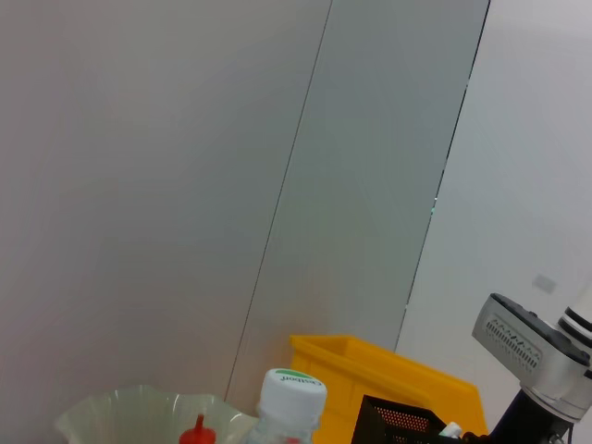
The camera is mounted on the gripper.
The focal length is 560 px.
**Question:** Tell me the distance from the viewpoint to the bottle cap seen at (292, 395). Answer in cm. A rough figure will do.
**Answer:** 27

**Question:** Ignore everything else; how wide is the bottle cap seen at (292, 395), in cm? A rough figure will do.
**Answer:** 3

